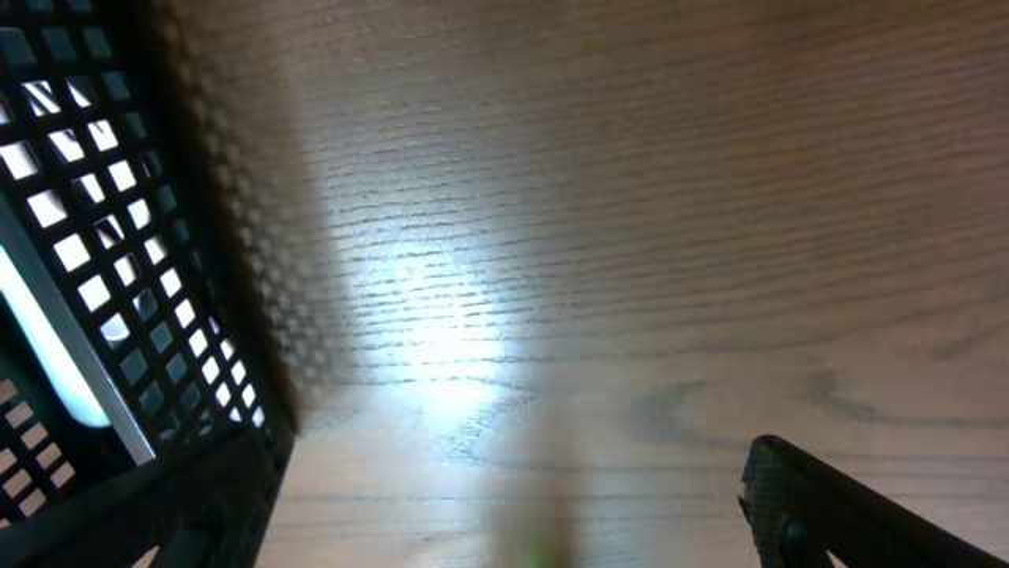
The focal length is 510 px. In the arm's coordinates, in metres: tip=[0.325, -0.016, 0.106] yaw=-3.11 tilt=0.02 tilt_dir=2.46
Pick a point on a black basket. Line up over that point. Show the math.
Black basket: at (114, 251)
Spot straight below the gripper: (497, 241)
Error right in the image ≈ -0.115 m
Error up in the image ≈ 0.017 m
Image right, in the arm's axes = (cos(yaw), sin(yaw)) = (cos(-3.11), sin(-3.11)) = (-1.000, -0.032)
Image up, in the arm's axes = (-sin(yaw), cos(yaw)) = (0.032, -1.000)
Move = error right × image right + error up × image up = -0.115 × (-1.000, -0.032) + 0.017 × (0.032, -1.000) = (0.116, -0.013) m
Goal = tip + move = (0.325, -0.016) + (0.116, -0.013) = (0.441, -0.029) m
Length of the move = √(0.116² + (-0.013)²) = 0.117 m
Already lined up (within 0.02 m)? 0.117 ≥ 0.02, so no
